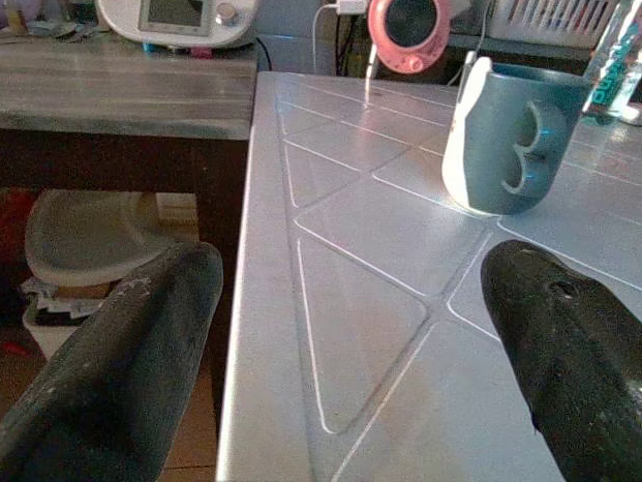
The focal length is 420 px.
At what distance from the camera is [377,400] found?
0.501 ft

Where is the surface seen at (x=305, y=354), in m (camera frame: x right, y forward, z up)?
(-0.006, 0.170, -0.046)

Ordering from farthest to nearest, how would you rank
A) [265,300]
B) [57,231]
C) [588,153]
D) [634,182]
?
1. [57,231]
2. [588,153]
3. [634,182]
4. [265,300]

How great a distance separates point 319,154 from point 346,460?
277 mm

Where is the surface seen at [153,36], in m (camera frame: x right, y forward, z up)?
(-0.268, 0.670, 0.328)

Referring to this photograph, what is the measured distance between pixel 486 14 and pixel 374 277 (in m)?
0.640

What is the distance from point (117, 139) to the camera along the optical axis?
16.90 inches

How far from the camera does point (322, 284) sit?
0.211 meters

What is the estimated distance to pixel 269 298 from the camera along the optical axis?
19.9cm

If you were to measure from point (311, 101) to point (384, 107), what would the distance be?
0.093 m

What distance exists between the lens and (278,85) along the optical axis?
1.907 feet

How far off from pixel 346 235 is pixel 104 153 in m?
0.317

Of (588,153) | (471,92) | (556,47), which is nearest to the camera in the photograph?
(471,92)

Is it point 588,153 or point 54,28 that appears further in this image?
point 54,28

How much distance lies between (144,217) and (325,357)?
844 millimetres

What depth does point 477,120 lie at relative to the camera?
25.9 centimetres

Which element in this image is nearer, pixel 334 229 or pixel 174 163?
pixel 334 229

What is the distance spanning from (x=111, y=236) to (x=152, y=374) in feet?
3.050

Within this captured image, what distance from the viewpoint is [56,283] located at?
821mm

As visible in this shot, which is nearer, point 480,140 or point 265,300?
point 265,300

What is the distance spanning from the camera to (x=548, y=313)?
0.235 feet

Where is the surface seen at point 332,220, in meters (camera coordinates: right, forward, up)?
(0.008, 0.268, 0.013)

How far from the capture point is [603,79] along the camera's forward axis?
575 millimetres
